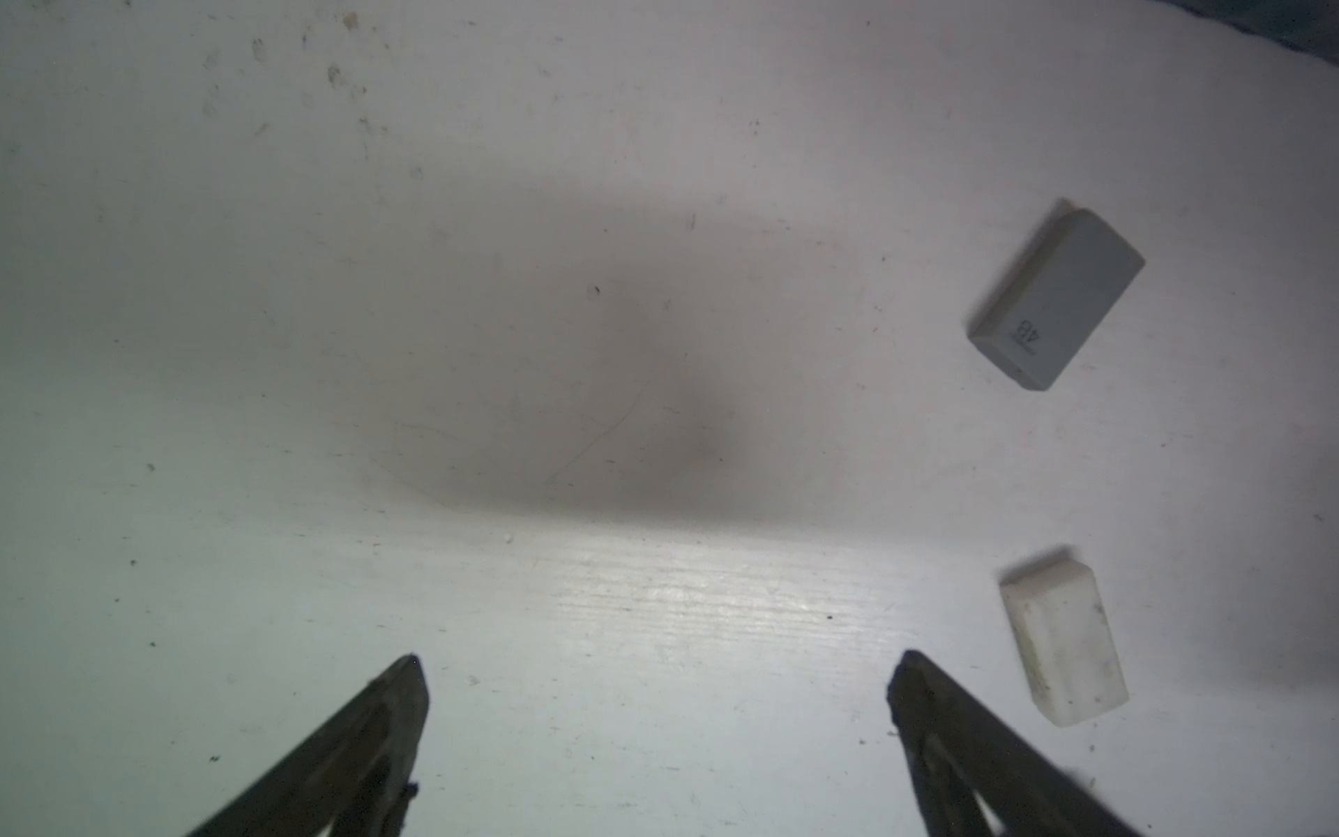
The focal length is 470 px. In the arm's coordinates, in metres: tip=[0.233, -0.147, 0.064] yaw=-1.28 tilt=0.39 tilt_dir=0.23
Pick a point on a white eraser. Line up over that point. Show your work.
White eraser: pixel (1063, 644)
Spot straight below the gripper: (658, 566)
Offset right in the image: about 0.126 m
Offset up in the image: about -0.022 m
Image right, in the arm's axes = (cos(yaw), sin(yaw)) = (cos(-1.28), sin(-1.28)) = (0.287, -0.958)
Image up, in the arm's axes = (-sin(yaw), cos(yaw)) = (0.958, 0.287)
Move = offset right * image right + offset up * image up = 0.126 * (0.287, -0.958) + (-0.022) * (0.958, 0.287) = (0.015, -0.127) m
New position = tip + move = (0.233, -0.147) + (0.015, -0.127) = (0.248, -0.274) m
Length of the move = sqrt(0.015^2 + (-0.127)^2) = 0.128 m
Lined up before moving (within 0.02 m)? 0.128 >= 0.02, so no
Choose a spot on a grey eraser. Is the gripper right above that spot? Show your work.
Grey eraser: pixel (1054, 300)
Spot straight below the gripper: (658, 566)
Offset right in the image: about 0.115 m
Offset up in the image: about 0.076 m
Image right, in the arm's axes = (cos(yaw), sin(yaw)) = (cos(-1.28), sin(-1.28)) = (0.287, -0.958)
Image up, in the arm's axes = (-sin(yaw), cos(yaw)) = (0.958, 0.287)
Move = offset right * image right + offset up * image up = 0.115 * (0.287, -0.958) + 0.076 * (0.958, 0.287) = (0.106, -0.088) m
New position = tip + move = (0.233, -0.147) + (0.106, -0.088) = (0.339, -0.235) m
Length of the move = sqrt(0.106^2 + (-0.088)^2) = 0.138 m
Lined up (within 0.02 m)? 0.138 >= 0.02, so no
